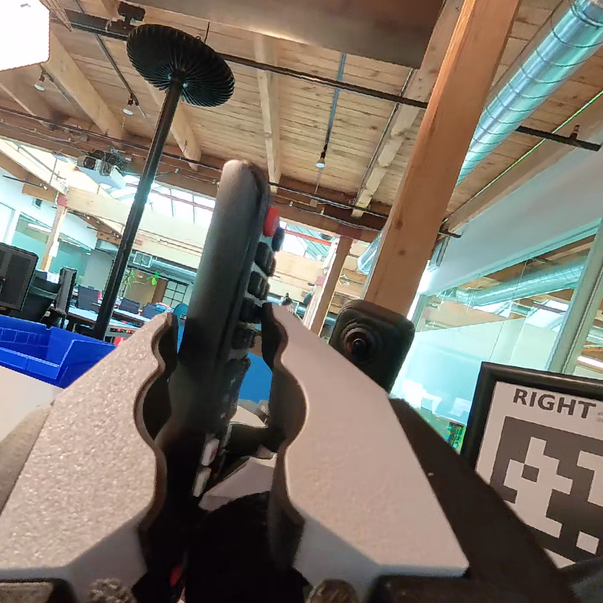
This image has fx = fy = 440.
Of the surface at (314,398) and the surface at (385,120), the one in front from the camera's view is the surface at (314,398).
Between the surface at (364,473) and the surface at (586,150), the greater distance from the camera belongs to the surface at (586,150).
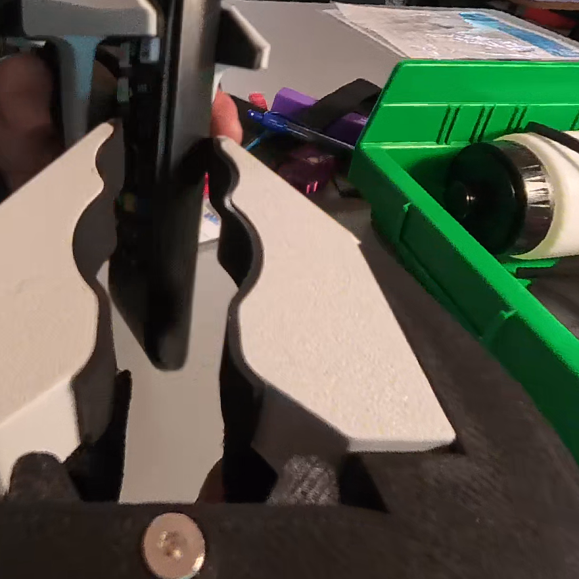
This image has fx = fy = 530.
Of the surface at (254,396) and the surface at (135,395), the one in front from the camera's view is the surface at (254,396).
Between the surface at (194,563) and the surface at (203,29), the greater distance from the camera belongs to the surface at (203,29).
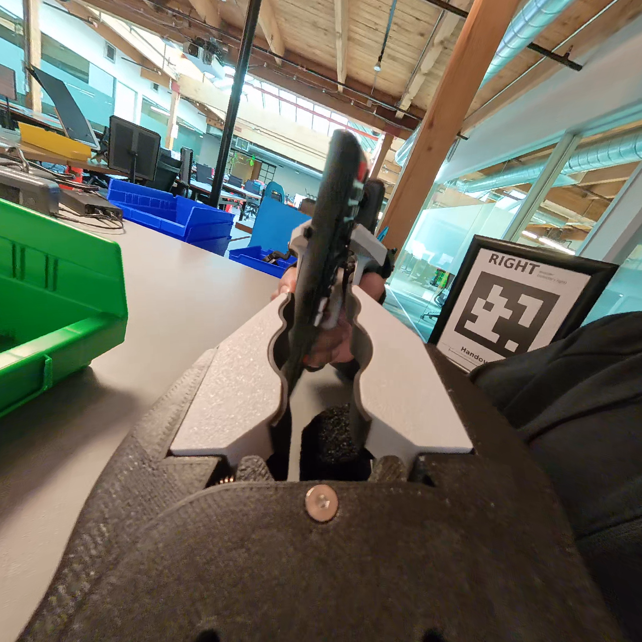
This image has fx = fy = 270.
Of the surface at (107,458) and the surface at (366,80), the one in front from the camera's view is the surface at (107,458).
Between the surface at (452,189) and the surface at (417,196), the greater distance from the camera belongs to the surface at (452,189).
